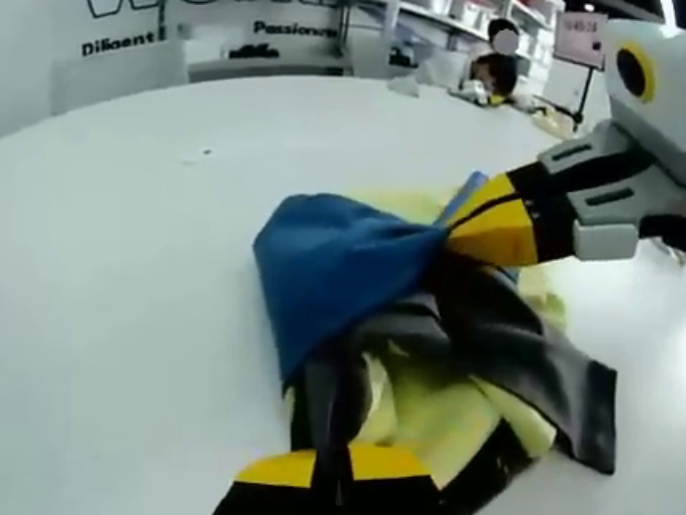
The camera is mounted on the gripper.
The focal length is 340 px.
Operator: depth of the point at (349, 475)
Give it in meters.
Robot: Looks like 0.082 meters.
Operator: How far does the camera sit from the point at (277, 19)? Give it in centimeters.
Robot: Its depth is about 220.6 centimeters.
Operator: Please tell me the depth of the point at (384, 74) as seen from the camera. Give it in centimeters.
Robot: Close to 196.9 centimeters.
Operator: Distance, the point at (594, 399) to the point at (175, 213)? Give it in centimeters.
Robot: They're about 34.0 centimeters apart.
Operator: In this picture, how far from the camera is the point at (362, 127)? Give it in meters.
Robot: Its depth is about 0.529 meters.
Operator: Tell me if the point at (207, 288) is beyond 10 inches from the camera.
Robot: Nope
